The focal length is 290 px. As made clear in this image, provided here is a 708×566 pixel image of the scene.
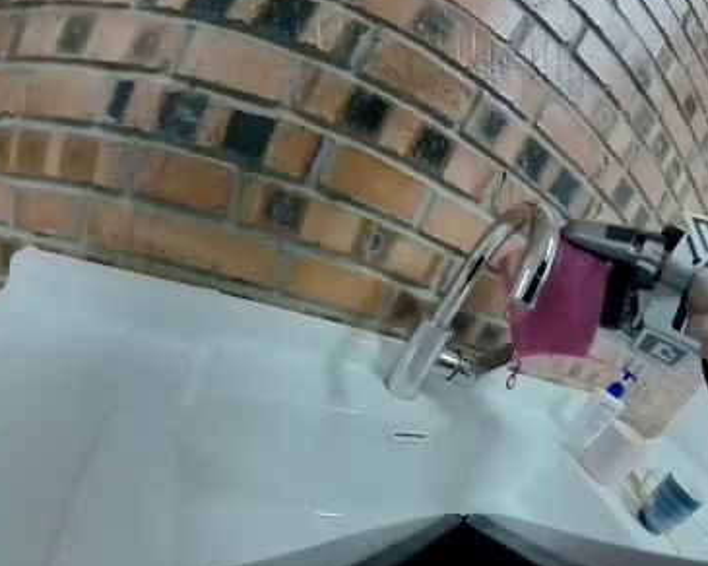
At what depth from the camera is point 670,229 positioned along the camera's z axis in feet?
0.596

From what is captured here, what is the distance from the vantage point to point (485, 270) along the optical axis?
0.377 metres

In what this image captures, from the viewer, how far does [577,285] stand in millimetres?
247

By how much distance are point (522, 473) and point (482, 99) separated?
1.726 ft

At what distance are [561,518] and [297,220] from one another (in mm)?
549

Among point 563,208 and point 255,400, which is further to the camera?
point 563,208

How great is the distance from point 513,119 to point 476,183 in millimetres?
90

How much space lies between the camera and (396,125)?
0.311 meters

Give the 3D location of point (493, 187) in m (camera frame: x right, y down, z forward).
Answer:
(0.162, -0.126, 0.338)

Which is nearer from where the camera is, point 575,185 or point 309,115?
point 309,115

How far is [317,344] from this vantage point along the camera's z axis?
362 mm

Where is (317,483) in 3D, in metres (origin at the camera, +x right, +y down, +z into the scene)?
(-0.055, 0.220, 0.289)

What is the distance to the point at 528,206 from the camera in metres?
0.211

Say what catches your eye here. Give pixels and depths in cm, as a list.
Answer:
- small bottle (611, 417): 32.8 cm
- cloth (557, 311): 26.0 cm
- cup (666, 499): 17.8 cm

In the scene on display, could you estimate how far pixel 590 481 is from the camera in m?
0.277

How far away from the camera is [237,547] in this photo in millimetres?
230

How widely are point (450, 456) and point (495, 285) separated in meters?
0.250

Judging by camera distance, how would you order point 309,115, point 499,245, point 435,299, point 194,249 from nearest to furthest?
point 499,245, point 309,115, point 194,249, point 435,299
